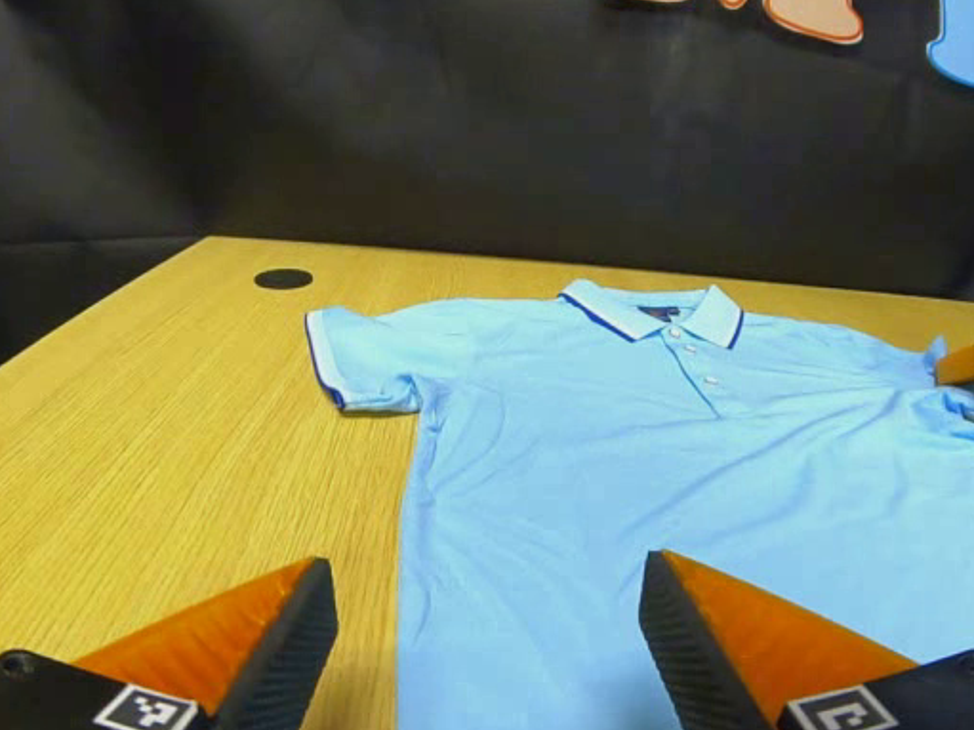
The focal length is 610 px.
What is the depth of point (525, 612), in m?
0.200
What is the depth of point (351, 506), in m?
0.251
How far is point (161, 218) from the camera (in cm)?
57.8
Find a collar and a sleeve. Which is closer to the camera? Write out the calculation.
Collar: at (713, 317), depth ≈ 48.7 cm
Sleeve: at (391, 351), depth ≈ 38.8 cm
Depths: 38.8 < 48.7
Answer: sleeve
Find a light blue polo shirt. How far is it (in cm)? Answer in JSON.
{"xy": [645, 418], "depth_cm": 34.3}
